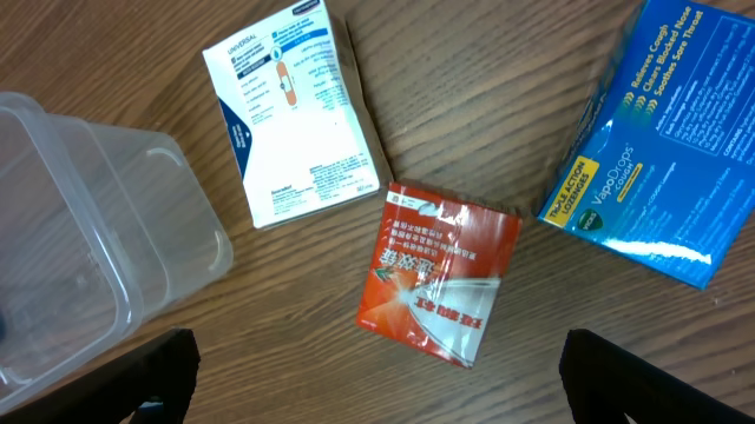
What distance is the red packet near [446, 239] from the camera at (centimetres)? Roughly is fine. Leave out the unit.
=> 20
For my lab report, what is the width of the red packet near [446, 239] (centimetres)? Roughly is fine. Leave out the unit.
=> 7
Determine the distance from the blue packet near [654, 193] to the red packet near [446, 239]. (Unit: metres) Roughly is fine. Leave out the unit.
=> 0.10
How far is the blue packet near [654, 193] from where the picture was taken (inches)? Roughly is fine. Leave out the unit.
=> 7
